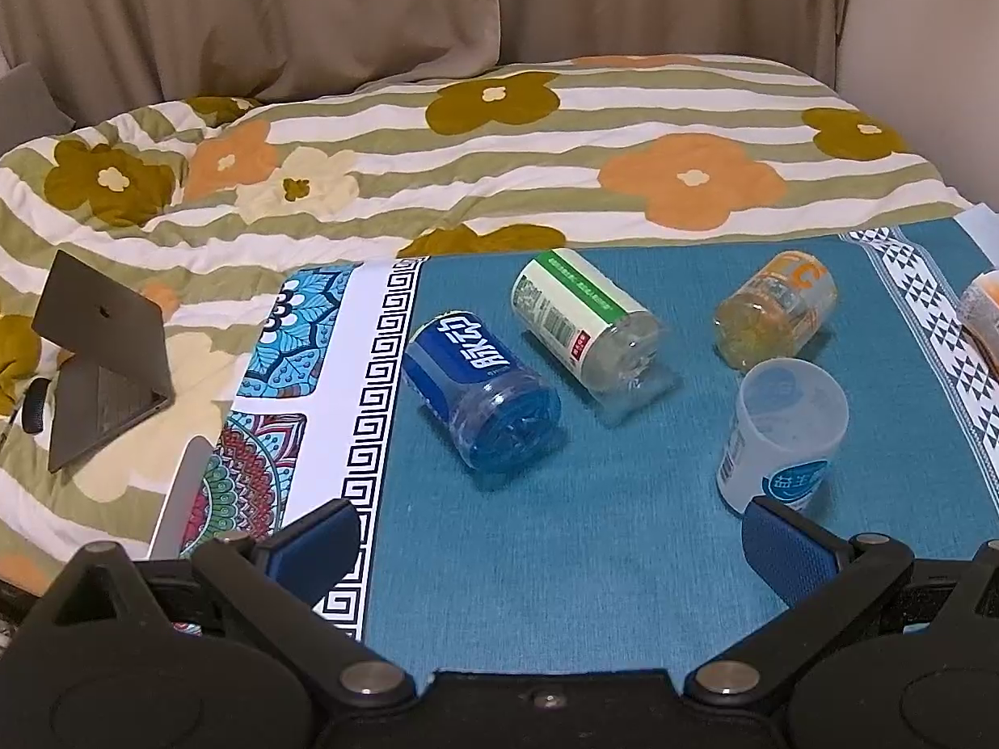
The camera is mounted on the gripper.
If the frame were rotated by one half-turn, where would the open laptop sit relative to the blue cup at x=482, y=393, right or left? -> right
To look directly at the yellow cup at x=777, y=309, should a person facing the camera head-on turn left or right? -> left
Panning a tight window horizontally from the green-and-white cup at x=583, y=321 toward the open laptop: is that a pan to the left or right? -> left
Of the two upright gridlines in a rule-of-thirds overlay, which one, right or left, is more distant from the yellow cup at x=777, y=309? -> left
